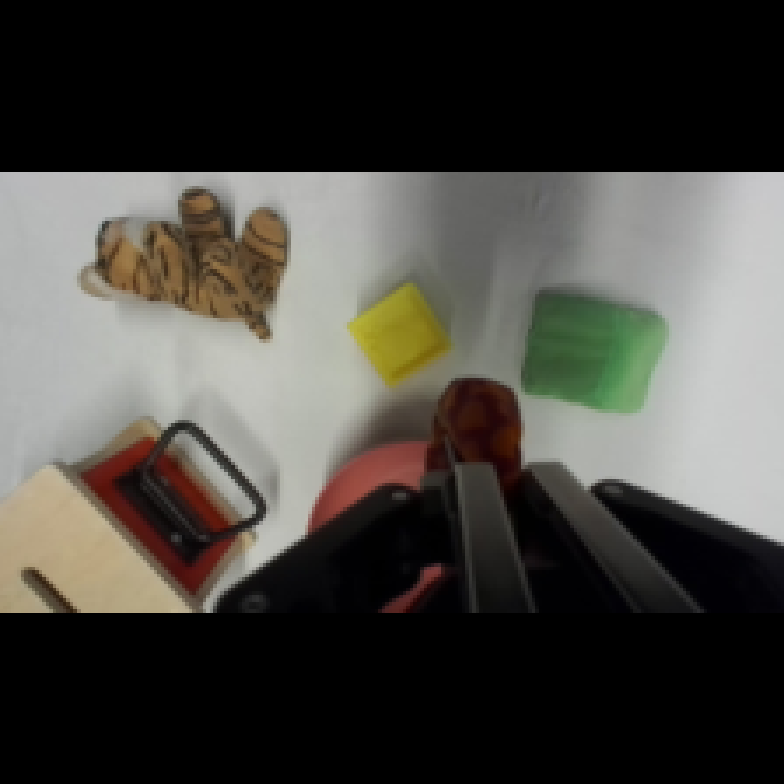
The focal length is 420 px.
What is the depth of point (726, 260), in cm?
32.0
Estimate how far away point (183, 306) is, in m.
0.306
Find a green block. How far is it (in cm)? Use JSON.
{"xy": [596, 351], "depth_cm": 30.0}
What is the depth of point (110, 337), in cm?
36.0
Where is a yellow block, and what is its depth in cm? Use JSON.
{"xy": [400, 330], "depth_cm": 29.9}
